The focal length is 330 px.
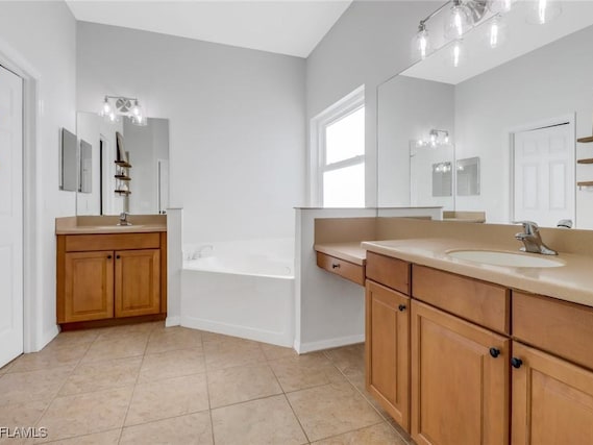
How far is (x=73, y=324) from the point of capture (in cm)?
285

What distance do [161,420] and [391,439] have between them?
1.09 m

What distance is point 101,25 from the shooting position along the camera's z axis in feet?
10.8

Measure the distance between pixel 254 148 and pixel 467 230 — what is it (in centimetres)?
262

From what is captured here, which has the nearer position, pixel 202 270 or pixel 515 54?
pixel 515 54

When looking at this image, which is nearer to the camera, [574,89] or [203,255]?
[574,89]

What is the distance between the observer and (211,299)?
2.76 m

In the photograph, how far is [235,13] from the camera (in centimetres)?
305

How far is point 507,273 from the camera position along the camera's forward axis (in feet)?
2.86

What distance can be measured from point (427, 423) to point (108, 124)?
11.8 feet

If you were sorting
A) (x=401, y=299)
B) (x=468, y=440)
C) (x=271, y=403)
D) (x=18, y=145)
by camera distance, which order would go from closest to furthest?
(x=468, y=440)
(x=401, y=299)
(x=271, y=403)
(x=18, y=145)

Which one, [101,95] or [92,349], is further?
[101,95]

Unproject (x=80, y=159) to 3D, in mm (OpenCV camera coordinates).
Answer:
(-2014, -585, 3171)

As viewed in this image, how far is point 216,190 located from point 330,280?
185 cm

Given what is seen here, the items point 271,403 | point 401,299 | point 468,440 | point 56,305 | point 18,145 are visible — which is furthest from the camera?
point 56,305

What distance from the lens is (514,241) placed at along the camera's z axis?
1.44 metres

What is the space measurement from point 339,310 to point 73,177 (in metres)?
2.61

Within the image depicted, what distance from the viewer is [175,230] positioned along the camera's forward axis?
293cm

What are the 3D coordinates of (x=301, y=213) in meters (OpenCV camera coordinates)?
(0.04, -0.07, 2.30)

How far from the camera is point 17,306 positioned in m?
2.35

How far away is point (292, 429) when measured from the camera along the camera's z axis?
154 cm

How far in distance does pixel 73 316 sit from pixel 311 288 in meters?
2.01

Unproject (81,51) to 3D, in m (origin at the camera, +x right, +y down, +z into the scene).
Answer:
(-2.06, -1.64, 3.25)
